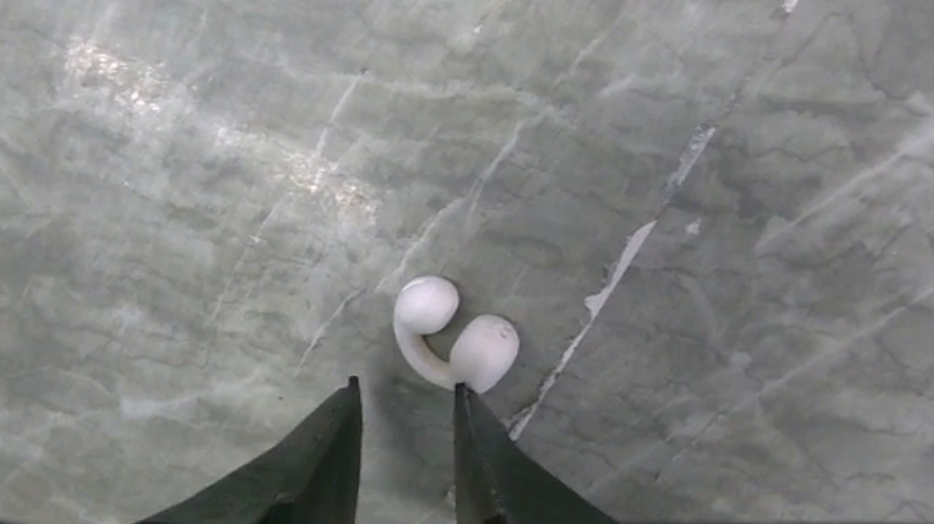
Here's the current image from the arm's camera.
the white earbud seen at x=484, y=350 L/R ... right
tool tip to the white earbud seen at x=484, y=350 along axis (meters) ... 0.01
